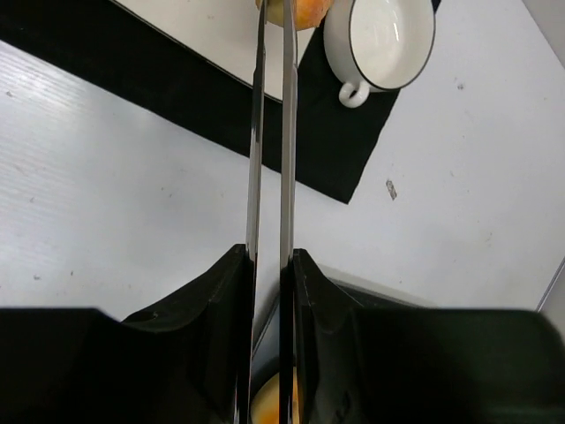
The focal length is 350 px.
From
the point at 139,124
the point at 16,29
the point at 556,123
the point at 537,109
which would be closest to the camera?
the point at 16,29

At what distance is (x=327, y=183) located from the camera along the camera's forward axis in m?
0.388

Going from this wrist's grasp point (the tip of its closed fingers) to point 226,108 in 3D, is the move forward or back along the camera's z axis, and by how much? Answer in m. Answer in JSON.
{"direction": "forward", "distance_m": 0.164}

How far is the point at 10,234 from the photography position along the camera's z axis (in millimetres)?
276

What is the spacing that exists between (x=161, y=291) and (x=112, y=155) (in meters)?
0.141

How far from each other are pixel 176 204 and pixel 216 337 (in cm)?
25.8

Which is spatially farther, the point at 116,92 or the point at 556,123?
the point at 556,123

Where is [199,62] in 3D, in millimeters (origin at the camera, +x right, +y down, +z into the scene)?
(-71, -129, 291)

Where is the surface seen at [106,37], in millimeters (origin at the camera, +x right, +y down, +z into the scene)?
(-133, -134, 260)

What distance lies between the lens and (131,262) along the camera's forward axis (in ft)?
1.068

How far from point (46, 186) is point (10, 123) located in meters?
0.052

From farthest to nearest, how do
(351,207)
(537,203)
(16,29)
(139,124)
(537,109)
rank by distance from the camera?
(537,203) → (537,109) → (351,207) → (139,124) → (16,29)

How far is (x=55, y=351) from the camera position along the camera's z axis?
32 mm

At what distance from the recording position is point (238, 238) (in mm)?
369

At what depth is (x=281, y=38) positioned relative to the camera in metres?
0.308

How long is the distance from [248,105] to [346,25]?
0.361 feet

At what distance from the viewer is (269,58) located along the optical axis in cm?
30.7

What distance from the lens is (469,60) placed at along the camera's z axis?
449mm

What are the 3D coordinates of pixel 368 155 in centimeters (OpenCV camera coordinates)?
(9.9, -6.8, 39.9)

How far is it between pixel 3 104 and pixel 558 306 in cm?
103.2

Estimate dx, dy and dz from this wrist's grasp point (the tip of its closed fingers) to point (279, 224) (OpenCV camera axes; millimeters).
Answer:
(3, -6, 237)

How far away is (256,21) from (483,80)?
0.345 meters

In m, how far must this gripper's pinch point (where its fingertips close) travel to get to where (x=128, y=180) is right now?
0.208

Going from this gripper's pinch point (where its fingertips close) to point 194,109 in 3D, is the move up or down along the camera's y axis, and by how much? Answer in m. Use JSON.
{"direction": "up", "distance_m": 0.109}

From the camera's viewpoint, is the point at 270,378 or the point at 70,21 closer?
the point at 70,21

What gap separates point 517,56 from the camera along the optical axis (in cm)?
48.8

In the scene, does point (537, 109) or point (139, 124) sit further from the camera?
point (537, 109)
